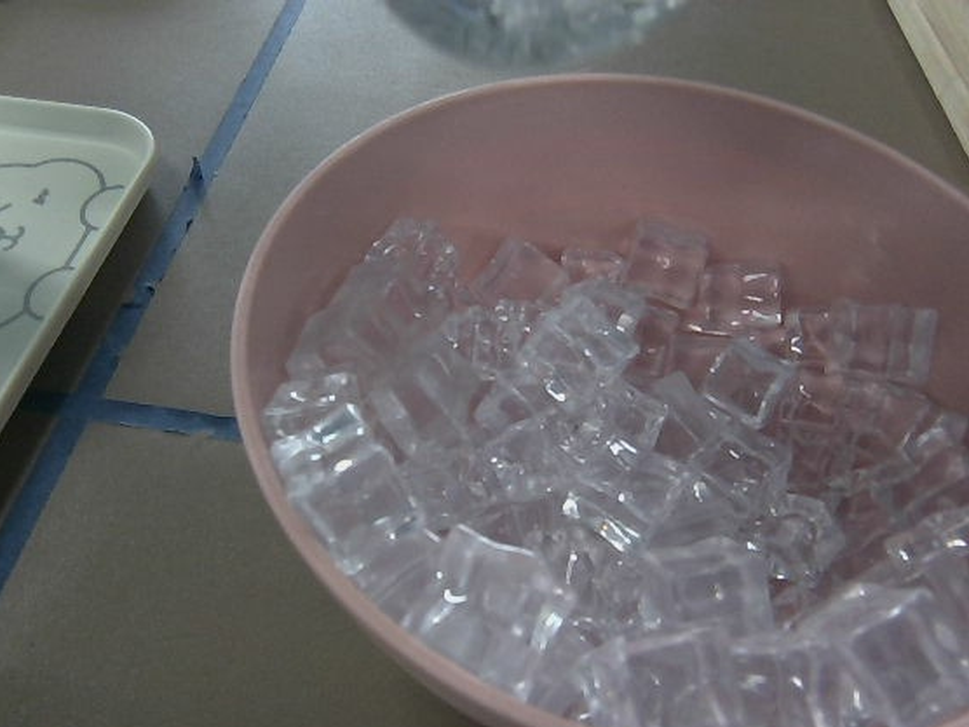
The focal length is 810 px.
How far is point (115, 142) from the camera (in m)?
0.357
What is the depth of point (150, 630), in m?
0.233
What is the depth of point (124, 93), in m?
0.386
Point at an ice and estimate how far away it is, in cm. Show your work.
Location: (668, 257)
Opposite edges: (630, 253), (700, 274)
Span in pixels = sqrt((700 - 630)^2 + (274 - 253)^2) = 73 px
Physical span: about 2.2 cm
Depth = focal length * physical span / span in pixels = 810 * 2.2 / 73 = 24.4 cm
